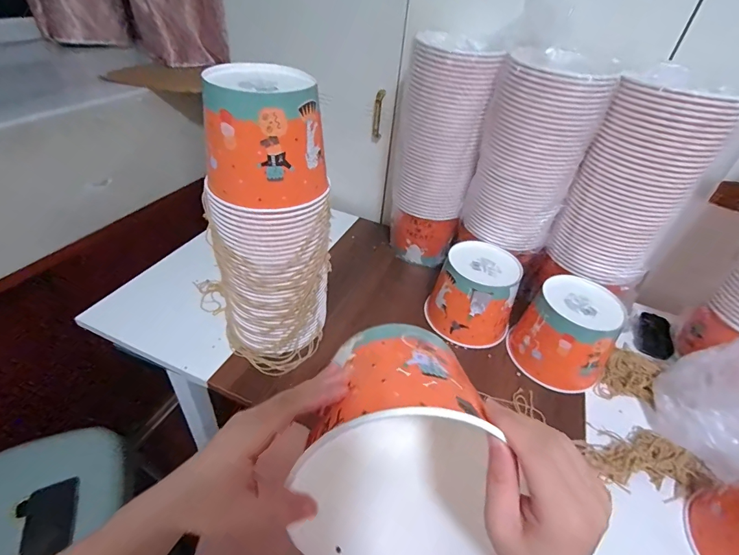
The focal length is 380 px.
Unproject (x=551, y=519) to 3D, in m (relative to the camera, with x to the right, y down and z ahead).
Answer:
(0.100, 0.132, 0.209)

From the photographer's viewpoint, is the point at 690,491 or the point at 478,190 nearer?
the point at 690,491

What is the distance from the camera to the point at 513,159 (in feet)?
2.168

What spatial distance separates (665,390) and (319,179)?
0.627 m

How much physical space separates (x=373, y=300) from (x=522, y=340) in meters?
0.294

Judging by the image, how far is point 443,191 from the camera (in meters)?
0.764

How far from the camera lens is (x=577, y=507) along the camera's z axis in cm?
20.6

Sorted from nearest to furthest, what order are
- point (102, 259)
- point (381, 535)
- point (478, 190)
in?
point (381, 535) → point (478, 190) → point (102, 259)

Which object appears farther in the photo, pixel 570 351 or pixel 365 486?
pixel 570 351

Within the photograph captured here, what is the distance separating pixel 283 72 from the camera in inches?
19.46

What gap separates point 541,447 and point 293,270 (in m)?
0.405

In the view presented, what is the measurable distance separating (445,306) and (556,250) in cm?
22.8

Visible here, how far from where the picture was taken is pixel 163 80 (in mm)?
1164

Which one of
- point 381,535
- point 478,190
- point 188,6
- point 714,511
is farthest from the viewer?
point 188,6

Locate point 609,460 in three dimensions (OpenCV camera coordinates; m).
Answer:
(0.342, 0.261, 0.547)

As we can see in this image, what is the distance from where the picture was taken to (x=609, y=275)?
0.669 metres

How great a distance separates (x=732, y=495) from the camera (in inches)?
18.40

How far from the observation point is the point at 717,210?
0.752m

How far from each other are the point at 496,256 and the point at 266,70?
1.562ft

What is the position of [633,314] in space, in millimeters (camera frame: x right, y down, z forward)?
(542, 77, 787)

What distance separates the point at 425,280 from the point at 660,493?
0.519 m

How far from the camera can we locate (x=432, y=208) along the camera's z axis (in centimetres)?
79.5

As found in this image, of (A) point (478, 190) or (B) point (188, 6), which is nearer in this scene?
(A) point (478, 190)
